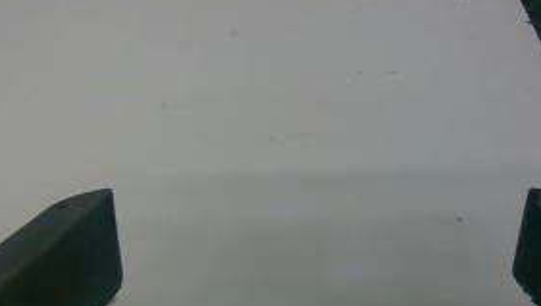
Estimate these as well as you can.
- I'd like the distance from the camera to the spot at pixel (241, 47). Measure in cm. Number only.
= 20.8
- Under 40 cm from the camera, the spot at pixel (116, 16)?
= Yes.
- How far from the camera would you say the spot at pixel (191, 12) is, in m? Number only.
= 0.228
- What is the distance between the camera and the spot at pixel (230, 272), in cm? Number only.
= 14.3
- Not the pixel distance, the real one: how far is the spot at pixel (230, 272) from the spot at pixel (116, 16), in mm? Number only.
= 162
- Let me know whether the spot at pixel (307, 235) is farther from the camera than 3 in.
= Yes.
